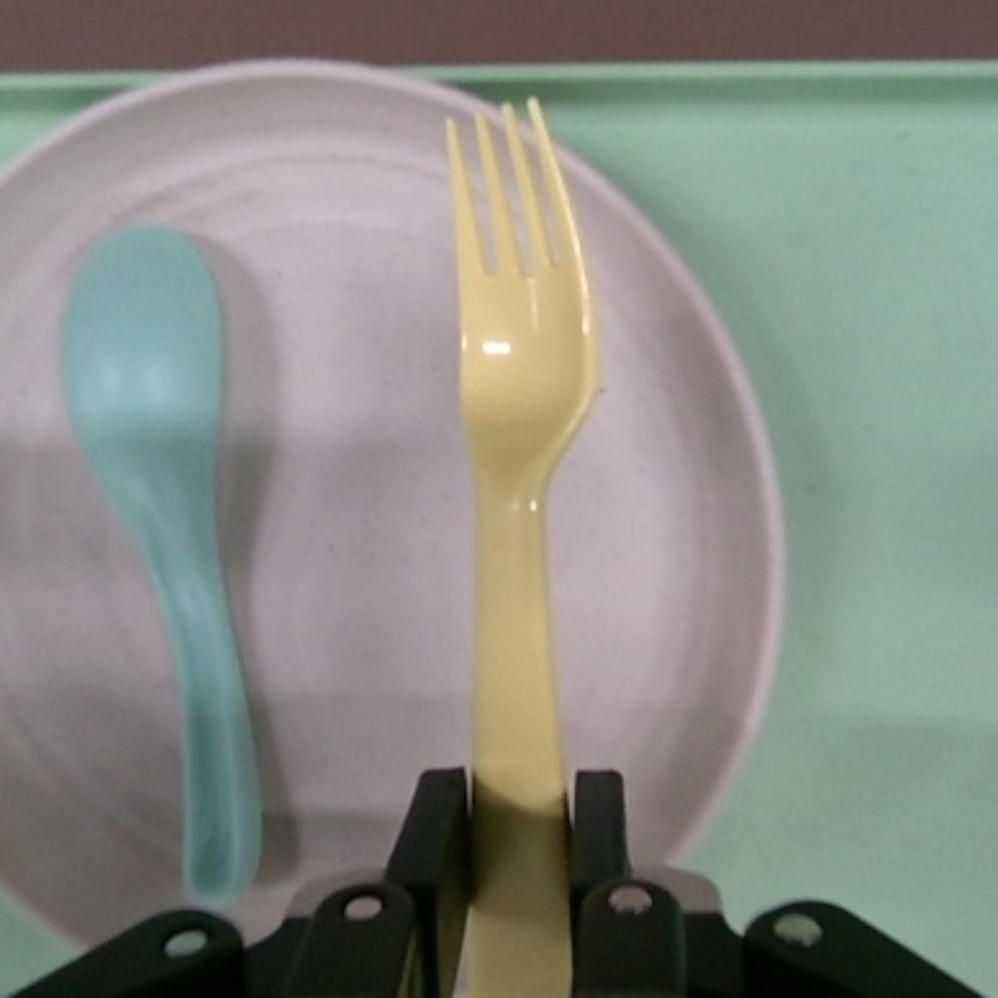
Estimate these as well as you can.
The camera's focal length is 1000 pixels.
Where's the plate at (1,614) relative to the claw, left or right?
left
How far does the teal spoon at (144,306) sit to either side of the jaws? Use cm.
left 8.2 centimetres
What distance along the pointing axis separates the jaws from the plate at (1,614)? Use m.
approx. 0.061 metres
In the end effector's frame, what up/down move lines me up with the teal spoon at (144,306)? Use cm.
up 8.7 centimetres
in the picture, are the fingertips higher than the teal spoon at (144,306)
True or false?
false
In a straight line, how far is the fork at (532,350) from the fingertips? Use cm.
approx. 7.8 centimetres
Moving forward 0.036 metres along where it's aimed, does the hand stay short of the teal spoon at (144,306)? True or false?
true
